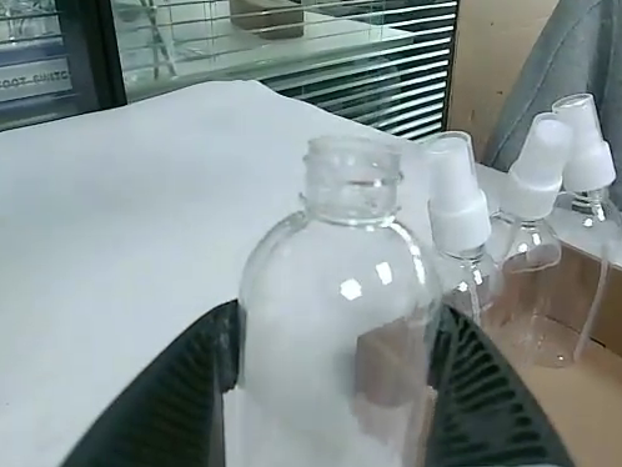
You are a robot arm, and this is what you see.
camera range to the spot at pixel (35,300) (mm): 376
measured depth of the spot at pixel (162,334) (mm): 349
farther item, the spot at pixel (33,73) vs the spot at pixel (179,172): spot at pixel (33,73)
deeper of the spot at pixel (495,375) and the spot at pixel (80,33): spot at pixel (80,33)
